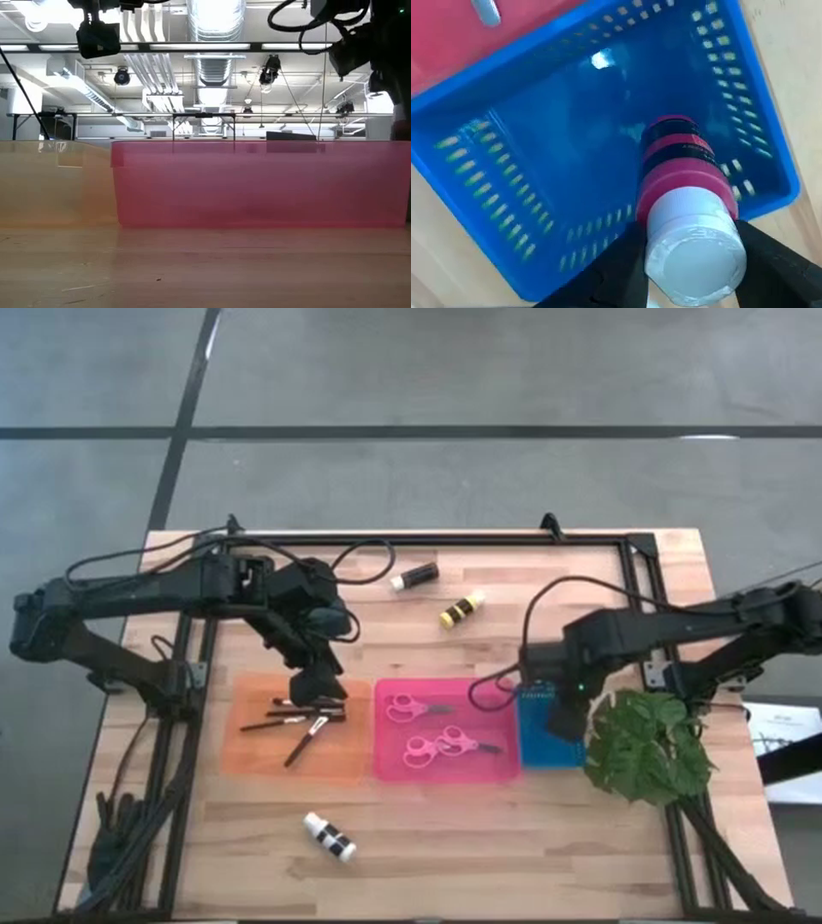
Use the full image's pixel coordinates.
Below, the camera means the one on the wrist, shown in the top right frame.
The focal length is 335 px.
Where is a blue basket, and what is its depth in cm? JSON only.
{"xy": [492, 154], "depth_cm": 19.0}
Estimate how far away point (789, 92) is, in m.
0.198
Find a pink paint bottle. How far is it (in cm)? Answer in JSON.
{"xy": [681, 165], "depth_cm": 11.3}
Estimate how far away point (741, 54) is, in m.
0.130
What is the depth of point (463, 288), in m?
0.256
